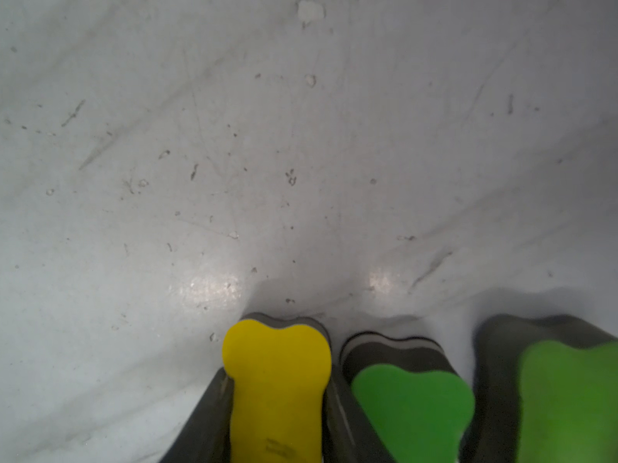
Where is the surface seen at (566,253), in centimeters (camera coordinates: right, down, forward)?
(8.6, 0.7, 10.0)

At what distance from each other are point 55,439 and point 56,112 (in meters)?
0.149

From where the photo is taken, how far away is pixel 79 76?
83 mm

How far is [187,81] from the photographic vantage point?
85 millimetres

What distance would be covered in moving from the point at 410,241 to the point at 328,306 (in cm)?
3.8

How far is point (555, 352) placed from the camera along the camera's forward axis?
86 millimetres

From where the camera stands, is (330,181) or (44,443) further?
(44,443)

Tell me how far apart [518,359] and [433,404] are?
2.8 centimetres

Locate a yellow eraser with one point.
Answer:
[278, 420]

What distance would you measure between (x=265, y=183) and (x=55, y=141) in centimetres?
8.3

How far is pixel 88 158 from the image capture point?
0.293 feet

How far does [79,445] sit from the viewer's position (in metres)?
0.118

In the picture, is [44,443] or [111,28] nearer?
[111,28]

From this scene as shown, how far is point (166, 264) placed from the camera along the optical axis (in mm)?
98

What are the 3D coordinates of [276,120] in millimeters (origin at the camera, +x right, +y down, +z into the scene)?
(-12, -36, 88)

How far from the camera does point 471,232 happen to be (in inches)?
3.84

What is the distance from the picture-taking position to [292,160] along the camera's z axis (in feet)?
0.298
